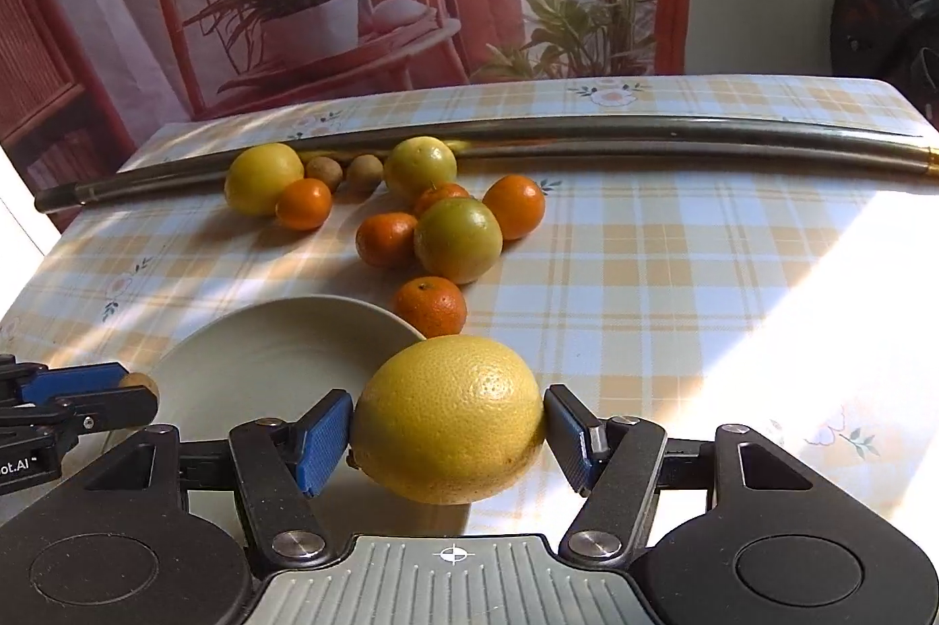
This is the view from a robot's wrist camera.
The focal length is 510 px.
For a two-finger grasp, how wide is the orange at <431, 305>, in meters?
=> 0.035 m
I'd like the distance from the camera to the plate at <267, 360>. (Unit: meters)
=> 0.258 m
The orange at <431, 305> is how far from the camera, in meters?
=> 0.236 m
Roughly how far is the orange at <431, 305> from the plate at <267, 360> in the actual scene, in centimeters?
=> 9.8 cm
